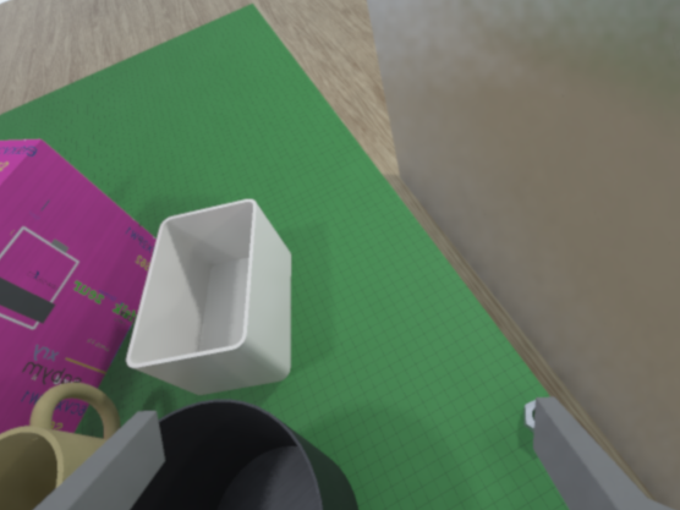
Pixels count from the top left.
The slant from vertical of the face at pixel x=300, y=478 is 90 deg.
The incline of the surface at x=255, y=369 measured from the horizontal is 90 deg.
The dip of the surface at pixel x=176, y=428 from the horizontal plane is 86 deg.
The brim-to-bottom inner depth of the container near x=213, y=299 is 0.071 m.
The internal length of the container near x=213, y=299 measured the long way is 0.120 m.
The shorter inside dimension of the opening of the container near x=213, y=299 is 0.077 m.
